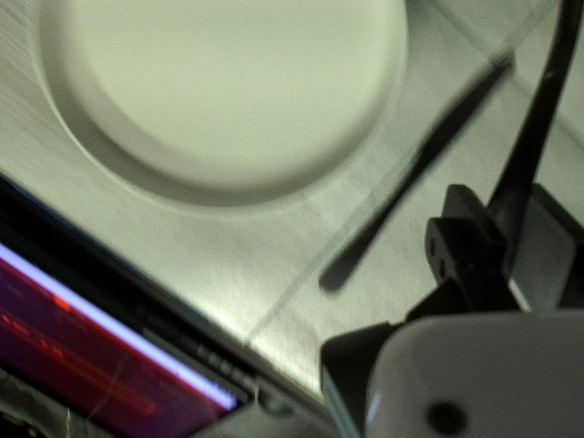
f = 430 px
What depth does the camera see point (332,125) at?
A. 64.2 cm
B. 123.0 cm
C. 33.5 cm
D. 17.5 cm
C. 33.5 cm

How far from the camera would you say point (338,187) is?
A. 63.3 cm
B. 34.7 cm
B. 34.7 cm

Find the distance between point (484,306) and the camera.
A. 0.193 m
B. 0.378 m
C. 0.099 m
C. 0.099 m

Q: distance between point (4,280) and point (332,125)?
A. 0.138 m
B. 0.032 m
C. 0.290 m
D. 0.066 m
C. 0.290 m

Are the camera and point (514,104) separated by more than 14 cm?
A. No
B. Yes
B. Yes

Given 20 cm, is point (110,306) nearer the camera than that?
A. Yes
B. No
B. No

